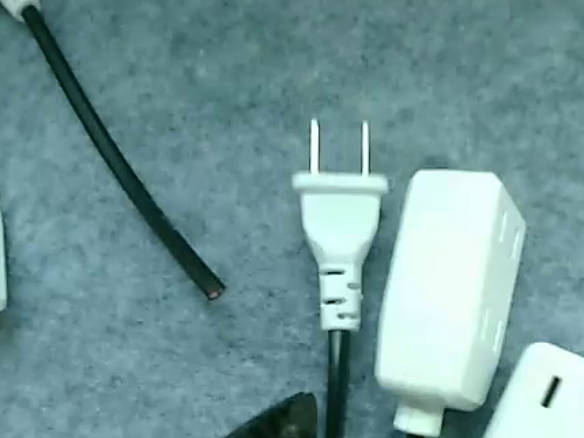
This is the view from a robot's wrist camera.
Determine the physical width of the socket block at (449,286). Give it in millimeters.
28 millimeters
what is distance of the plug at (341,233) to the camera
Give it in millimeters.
152 millimeters
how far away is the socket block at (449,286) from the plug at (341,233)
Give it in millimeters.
36 millimeters
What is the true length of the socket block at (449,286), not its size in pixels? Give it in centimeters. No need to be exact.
6 centimeters
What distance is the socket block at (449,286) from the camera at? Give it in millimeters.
129 millimeters
